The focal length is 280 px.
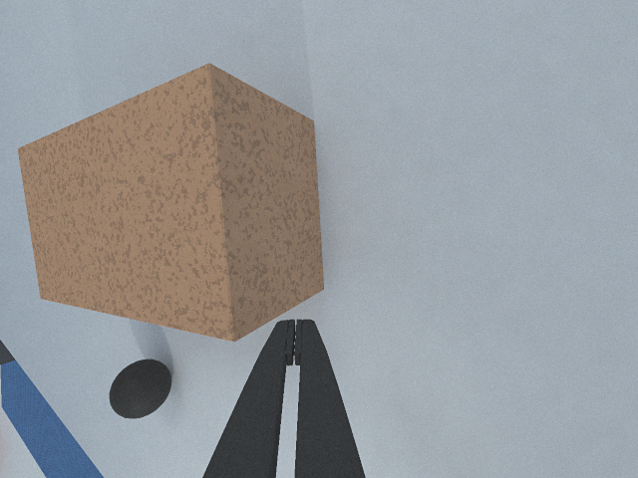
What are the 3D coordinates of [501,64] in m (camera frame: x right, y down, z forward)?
(0.097, -0.093, 0.147)

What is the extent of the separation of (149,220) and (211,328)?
0.225 feet

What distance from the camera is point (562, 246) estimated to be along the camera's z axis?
144mm

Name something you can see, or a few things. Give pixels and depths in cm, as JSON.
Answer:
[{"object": "ball", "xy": [140, 388], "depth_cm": 27.6}, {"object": "box", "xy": [179, 207], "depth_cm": 13.7}]

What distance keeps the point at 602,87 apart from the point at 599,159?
34 mm

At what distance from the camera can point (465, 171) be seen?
161 millimetres

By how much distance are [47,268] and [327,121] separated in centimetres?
24.8

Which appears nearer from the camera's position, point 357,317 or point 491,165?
point 491,165

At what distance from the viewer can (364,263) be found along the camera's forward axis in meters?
0.195

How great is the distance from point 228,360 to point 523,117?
298mm

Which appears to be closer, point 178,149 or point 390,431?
point 178,149

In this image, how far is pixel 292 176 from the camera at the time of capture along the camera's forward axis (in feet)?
0.575

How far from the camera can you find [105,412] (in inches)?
16.16

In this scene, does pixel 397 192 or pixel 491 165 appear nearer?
pixel 491 165

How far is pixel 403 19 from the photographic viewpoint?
16.7 cm

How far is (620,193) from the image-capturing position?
0.432ft

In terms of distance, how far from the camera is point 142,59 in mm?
285

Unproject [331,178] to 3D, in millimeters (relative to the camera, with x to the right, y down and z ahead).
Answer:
(9, -44, 200)
